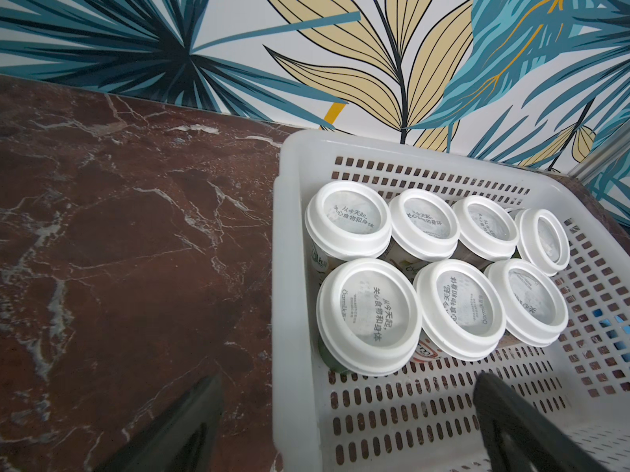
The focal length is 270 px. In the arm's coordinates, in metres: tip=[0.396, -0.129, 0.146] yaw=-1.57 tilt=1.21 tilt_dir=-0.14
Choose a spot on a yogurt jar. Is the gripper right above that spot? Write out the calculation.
Yogurt jar: at (367, 300)
Going straight down, the gripper lands at: (286, 431)
Offset right in the image ~ 0.033 m
Offset up in the image ~ 0.064 m
Image right, in the arm's axes = (cos(yaw), sin(yaw)) = (cos(-1.57), sin(-1.57)) = (0.001, -1.000)
Image up, in the arm's axes = (-sin(yaw), cos(yaw)) = (1.000, 0.001)
Move = offset right * image right + offset up * image up = 0.033 * (0.001, -1.000) + 0.064 * (1.000, 0.001) = (0.064, -0.033) m
Goal = tip + move = (0.396, -0.129) + (0.064, -0.033) = (0.460, -0.162) m
Length of the move = sqrt(0.064**2 + (-0.033)**2) = 0.072 m
Lined up (within 0.02 m)? 0.072 >= 0.02, so no
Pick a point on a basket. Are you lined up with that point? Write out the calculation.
Basket: at (627, 382)
Going straight down, the gripper lands at: (286, 431)
Offset right in the image ~ 0.312 m
Offset up in the image ~ 0.041 m
Image right, in the arm's axes = (cos(yaw), sin(yaw)) = (cos(-1.57), sin(-1.57)) = (0.001, -1.000)
Image up, in the arm's axes = (-sin(yaw), cos(yaw)) = (1.000, 0.001)
Move = offset right * image right + offset up * image up = 0.312 * (0.001, -1.000) + 0.041 * (1.000, 0.001) = (0.041, -0.312) m
Goal = tip + move = (0.396, -0.129) + (0.041, -0.312) = (0.437, -0.441) m
Length of the move = sqrt(0.041**2 + (-0.312)**2) = 0.315 m
Lined up (within 0.02 m)? 0.315 >= 0.02, so no
